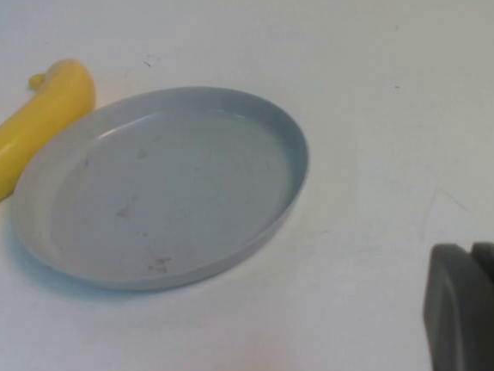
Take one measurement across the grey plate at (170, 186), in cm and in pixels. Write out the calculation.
Actual size ≈ 18.6 cm
Edges: (17, 234), (306, 145)
Size in the image = √((306 - 17)² + (234 - 145)²) = 302 px
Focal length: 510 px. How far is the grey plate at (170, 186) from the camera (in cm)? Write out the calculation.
Depth = focal length · actual size / size in the image = 510 · 18.6 / 302 = 31.4 cm
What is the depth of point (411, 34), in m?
0.47
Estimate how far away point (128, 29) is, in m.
0.52
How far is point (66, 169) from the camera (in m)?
0.36
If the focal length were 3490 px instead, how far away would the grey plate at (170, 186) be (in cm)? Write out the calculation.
Depth = focal length · actual size / size in the image = 3490 · 18.6 / 302 = 214.9 cm
